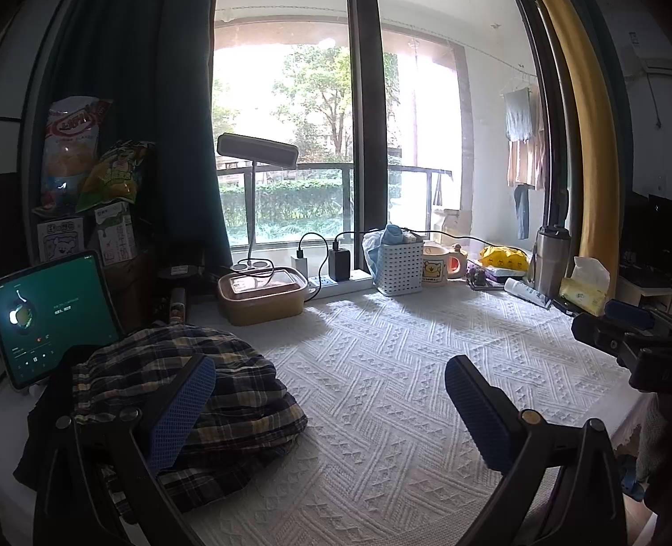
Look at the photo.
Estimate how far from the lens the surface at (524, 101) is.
118.2 cm.

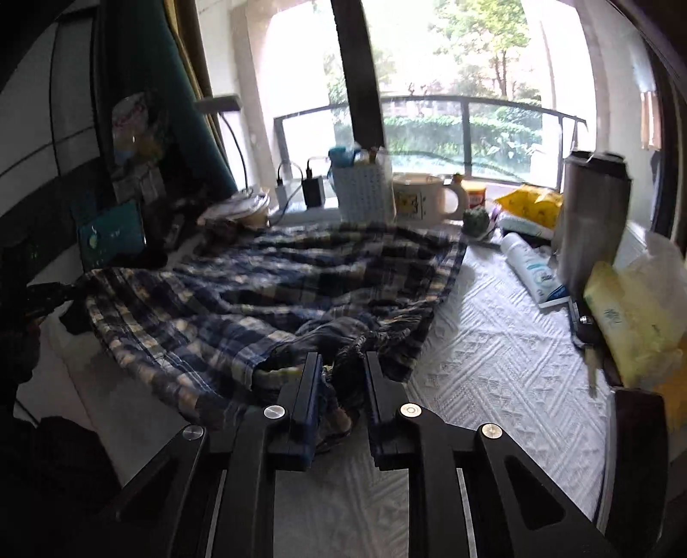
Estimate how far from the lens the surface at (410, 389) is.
18.3 cm.

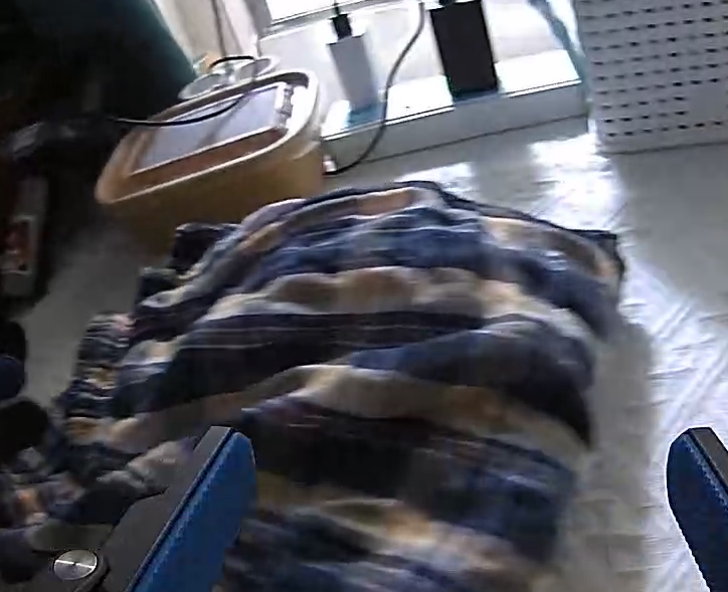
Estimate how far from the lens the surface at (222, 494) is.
10.5 cm.

